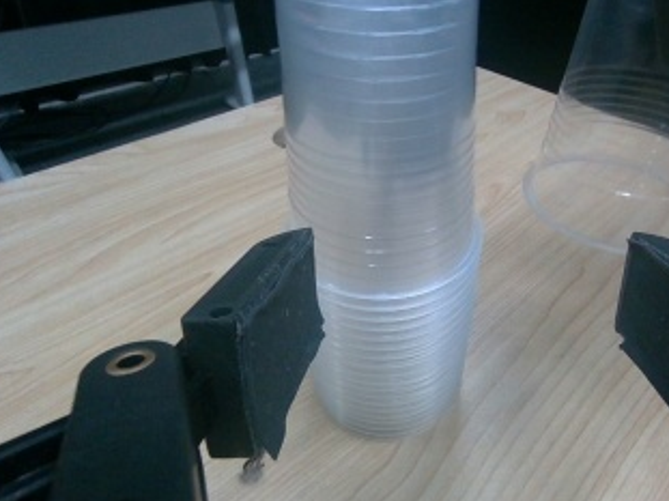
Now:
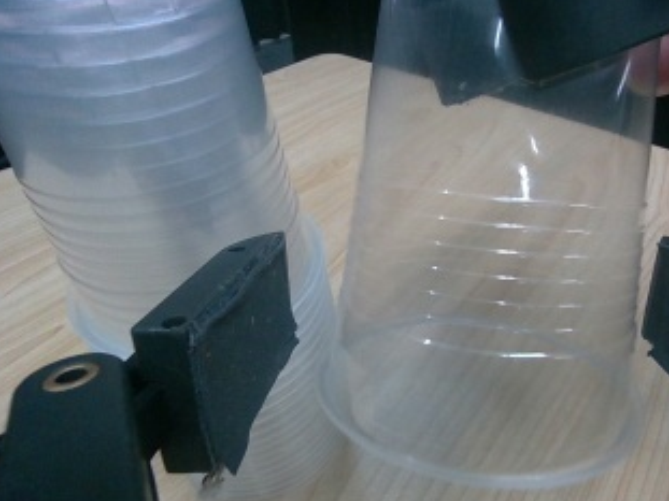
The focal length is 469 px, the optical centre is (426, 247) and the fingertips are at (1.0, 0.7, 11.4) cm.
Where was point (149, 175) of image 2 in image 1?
[380, 146]
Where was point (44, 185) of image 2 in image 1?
[308, 140]
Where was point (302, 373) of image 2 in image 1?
[434, 339]
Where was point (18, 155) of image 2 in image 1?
[298, 116]
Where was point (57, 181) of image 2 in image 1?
[319, 139]
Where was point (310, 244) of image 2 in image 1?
[473, 229]
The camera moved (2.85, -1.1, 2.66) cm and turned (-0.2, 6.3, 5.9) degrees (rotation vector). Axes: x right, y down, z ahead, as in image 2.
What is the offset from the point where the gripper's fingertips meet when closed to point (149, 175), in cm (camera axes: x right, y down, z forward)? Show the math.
Match in image 1: (380, 146)
Lens distortion: small
Corrected for the turn = (380, 146) rotated by (0.2, -6.3, -5.9) degrees = (317, 150)
Shift in x = 317 − 149 = 168 px
Pixels from centre = 317 − 426 = -109 px
Depth = (focal length × move right − pixels from centre × move ahead) ÷ shift = (469 × 2.85 − (-109) × 2.66) ÷ 168 = (1336.65 − (-289.94)) ÷ 168 = 1626.59 ÷ 168 = 9.7 cm
Right of the camera = (x − centre x) × depth ÷ focal length = (149 − 426) × 9.7 ÷ 469 = -5.7 cm
Down from the camera = (y − centre y) × depth ÷ focal length = (175 − 247) × 9.7 ÷ 469 = -1.5 cm
From the fingertips = (right, down, depth) − fingertips = (-5.7, -1.5, 9.7) − (1.0, 0.7, 11.4) = (-6.7, -2.2, -1.7) cm
Would the fingertips close on that exact spot? no
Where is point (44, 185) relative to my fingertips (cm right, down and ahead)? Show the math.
Match in image 1: (308, 140)
Lens distortion: small
Corrected for the turn = (308, 140) rotated by (0.2, -6.3, -5.9) degrees = (240, 150)
Shift in x = 240 − 44 = 196 px
Pixels from centre = 240 − 426 = -186 px
Depth = (focal length × move right − pixels from centre × move ahead) ÷ shift = (469 × 2.85 − (-186) × 2.66) ÷ 196 = (1336.65 − (-494.76)) ÷ 196 = 1831.41 ÷ 196 = 9.3 cm
Right of the camera = (x − centre x) × depth ÷ focal length = (44 − 426) × 9.3 ÷ 469 = -7.6 cm
Down from the camera = (y − centre y) × depth ÷ focal length = (185 − 247) × 9.3 ÷ 469 = -1.2 cm
From the fingertips = (right, down, depth) − fingertips = (-7.6, -1.2, 9.3) − (1.0, 0.7, 11.4) = (-8.6, -1.9, -2.1) cm
Would the fingertips close on that exact spot? no
